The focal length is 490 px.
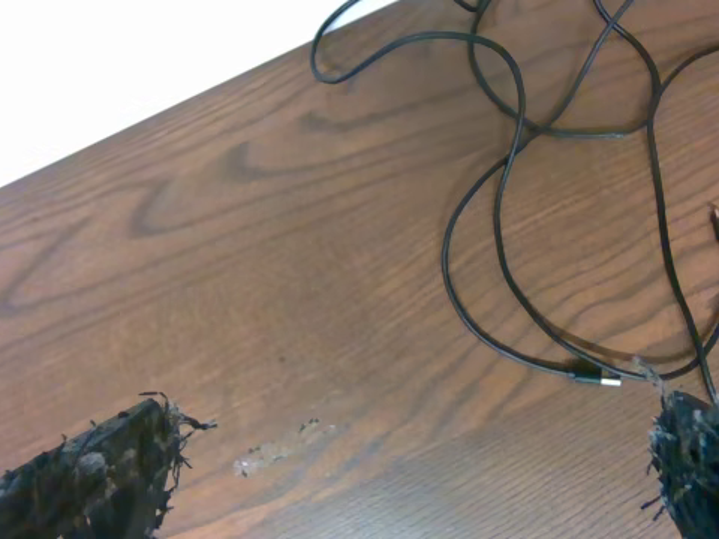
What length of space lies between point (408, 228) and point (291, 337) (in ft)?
0.41

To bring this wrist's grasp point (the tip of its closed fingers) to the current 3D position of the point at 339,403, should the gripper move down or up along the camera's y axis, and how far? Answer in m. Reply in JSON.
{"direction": "down", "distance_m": 0.066}

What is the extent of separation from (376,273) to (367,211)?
5.1 centimetres

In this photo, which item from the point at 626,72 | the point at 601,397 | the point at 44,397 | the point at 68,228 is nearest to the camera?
the point at 601,397

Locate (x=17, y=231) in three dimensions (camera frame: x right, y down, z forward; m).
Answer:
(-0.296, -0.033, 0.447)

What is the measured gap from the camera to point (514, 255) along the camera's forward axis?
36.4 centimetres

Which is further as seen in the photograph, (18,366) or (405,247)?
(18,366)

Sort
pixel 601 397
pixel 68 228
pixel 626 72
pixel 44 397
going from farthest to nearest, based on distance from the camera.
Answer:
pixel 68 228
pixel 44 397
pixel 626 72
pixel 601 397

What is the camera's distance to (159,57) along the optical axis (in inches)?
15.11

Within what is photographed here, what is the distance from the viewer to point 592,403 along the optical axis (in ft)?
1.10

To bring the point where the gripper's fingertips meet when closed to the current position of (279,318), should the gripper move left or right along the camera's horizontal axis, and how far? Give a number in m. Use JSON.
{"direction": "left", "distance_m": 0.070}

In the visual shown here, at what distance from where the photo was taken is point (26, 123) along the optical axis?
39.4 centimetres

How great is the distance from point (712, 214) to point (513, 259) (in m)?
0.15

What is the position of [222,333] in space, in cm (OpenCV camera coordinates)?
(-10.7, 5.0, 39.6)

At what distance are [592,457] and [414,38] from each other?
36.3cm

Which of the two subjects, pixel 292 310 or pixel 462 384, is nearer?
pixel 462 384

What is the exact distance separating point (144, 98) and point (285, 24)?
0.433 ft

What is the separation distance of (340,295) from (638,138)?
0.874 ft

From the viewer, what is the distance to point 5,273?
1.447 feet

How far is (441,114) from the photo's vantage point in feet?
1.31

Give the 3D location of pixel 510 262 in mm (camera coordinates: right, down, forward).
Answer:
(116, -5, 364)

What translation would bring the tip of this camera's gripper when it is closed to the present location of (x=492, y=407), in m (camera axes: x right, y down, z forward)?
(0.088, 0.066, 0.252)

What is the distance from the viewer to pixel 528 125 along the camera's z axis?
380mm

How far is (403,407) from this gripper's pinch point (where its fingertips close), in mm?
274

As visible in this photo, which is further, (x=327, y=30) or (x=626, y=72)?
(x=327, y=30)

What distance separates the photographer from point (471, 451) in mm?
343

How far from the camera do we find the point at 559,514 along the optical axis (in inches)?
12.77
